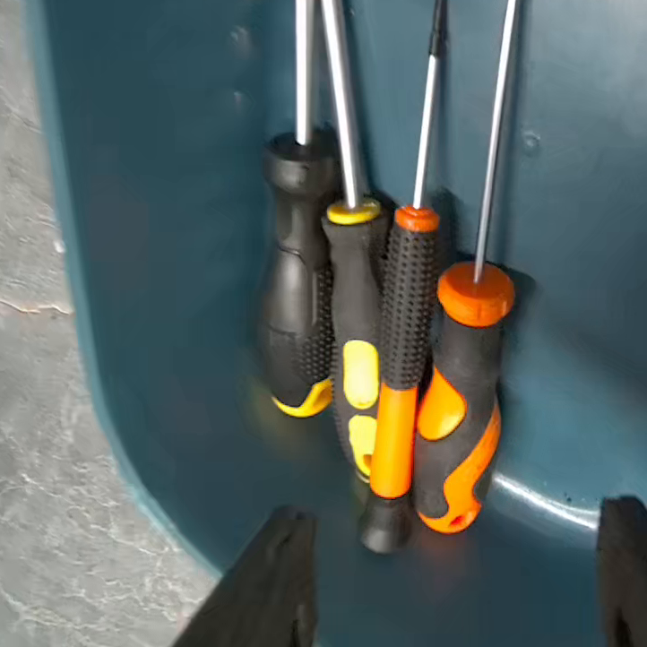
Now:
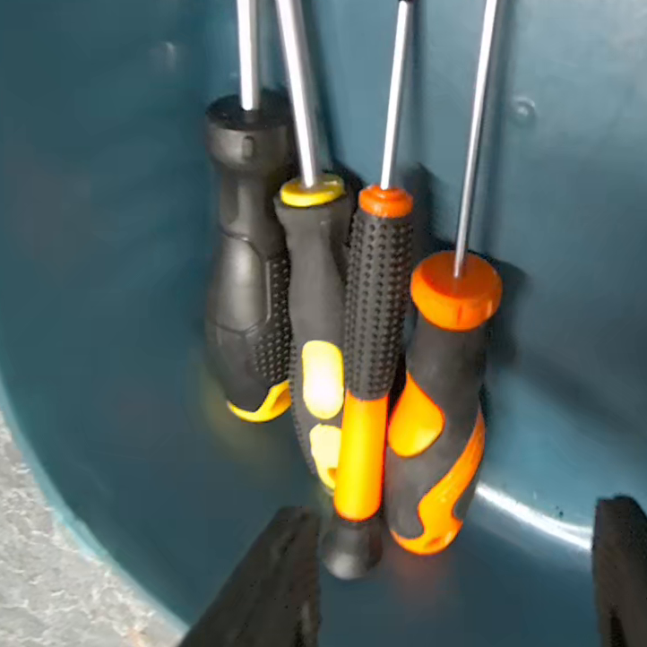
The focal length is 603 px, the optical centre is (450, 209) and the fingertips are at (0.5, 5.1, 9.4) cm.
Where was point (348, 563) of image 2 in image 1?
[382, 538]
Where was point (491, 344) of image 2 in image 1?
[506, 342]
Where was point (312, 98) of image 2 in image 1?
[355, 134]
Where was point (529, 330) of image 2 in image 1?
[538, 329]
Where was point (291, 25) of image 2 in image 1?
[340, 75]
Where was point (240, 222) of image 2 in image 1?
[292, 238]
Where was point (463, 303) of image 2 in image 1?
[482, 303]
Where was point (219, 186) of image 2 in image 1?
[276, 209]
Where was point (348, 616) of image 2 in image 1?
[380, 589]
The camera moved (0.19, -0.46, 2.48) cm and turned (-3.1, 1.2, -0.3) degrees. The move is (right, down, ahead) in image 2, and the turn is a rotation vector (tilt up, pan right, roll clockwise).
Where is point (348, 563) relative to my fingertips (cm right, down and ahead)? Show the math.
Match in image 1: (382, 538)
Lens distortion: small
Without the rotation = (382, 538) rotated by (3.1, -1.2, 0.3) degrees = (370, 497)
Disparity in y = 497 - 563 = -66 px
Pixels from centre = 497 - 209 = 288 px
Depth = (focal length * move down - pixels from centre * move ahead) / disparity = (603 * (-0.46) - 288 * 2.48) / (-66) = (-277.38 - 714.24) / (-66) = -991.62 / (-66) = 15.0 cm
Right of the camera: about -2.6 cm
Down from the camera: about 8.2 cm
From the fingertips = (right, down, depth) - fingertips = (-2.6, 8.2, 15.0) - (0.5, 5.1, 9.4) = (-3.1, 3.1, 5.6) cm
Would closing now pinch that exact spot? no
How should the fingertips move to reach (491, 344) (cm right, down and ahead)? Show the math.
Match in image 1: (506, 342)
Lens distortion: small
Without the rotation = (506, 342) rotated by (3.1, -1.2, 0.3) degrees = (492, 308)
Disparity in y = 308 - 344 = -36 px
Pixels from centre = 308 - 209 = 99 px
Depth = (focal length * move down - pixels from centre * move ahead) / disparity = (603 * (-0.46) - 99 * 2.48) / (-36) = (-277.38 - 245.52) / (-36) = -522.9 / (-36) = 14.5 cm
Right of the camera: about 1.0 cm
Down from the camera: about 3.0 cm
From the fingertips = (right, down, depth) - fingertips = (1.0, 3.0, 14.5) - (0.5, 5.1, 9.4) = (0.5, -2.1, 5.1) cm
Would closing now pinch that exact spot? no
